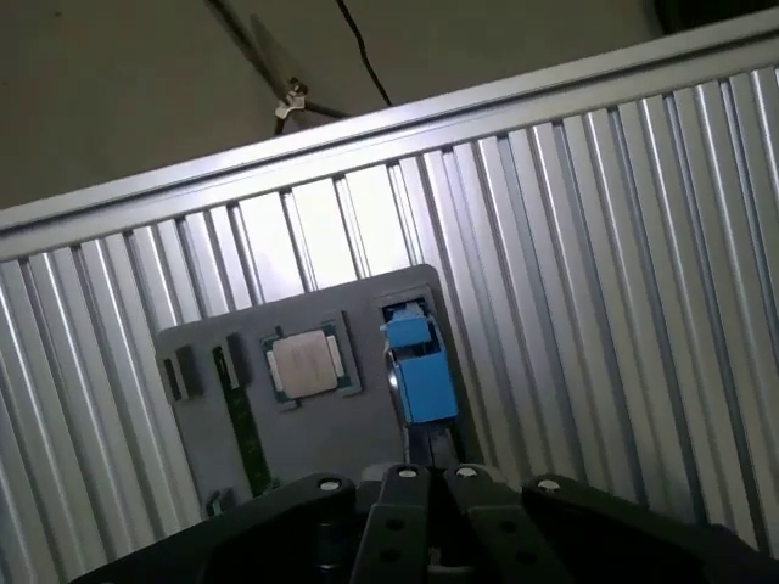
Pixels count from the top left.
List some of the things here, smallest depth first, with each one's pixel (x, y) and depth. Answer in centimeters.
1. blue plastic connector: [414, 338], 18.1 cm
2. green RAM module: [256, 469], 32.4 cm

